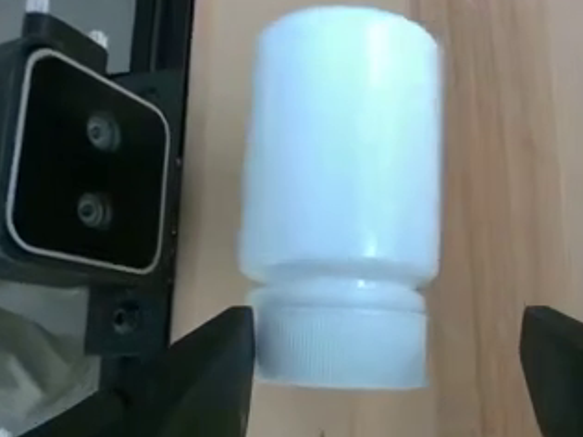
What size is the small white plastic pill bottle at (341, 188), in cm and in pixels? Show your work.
True size ~ 7.1 cm
Opposite edges: (333, 388), (349, 7)
Size in pixels = sqrt((349 - 333)**2 + (388 - 7)**2) = 381 px
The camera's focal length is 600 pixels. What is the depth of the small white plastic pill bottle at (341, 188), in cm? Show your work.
Distance from the camera = focal length * true size / size in pixels = 600 * 7.1 / 381 = 11.2 cm
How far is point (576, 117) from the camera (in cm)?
13.4
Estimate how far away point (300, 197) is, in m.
0.110
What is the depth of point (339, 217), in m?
0.108
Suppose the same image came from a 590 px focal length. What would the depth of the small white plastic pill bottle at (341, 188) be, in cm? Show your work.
Distance from the camera = focal length * true size / size in pixels = 590 * 7.1 / 381 = 11.0 cm
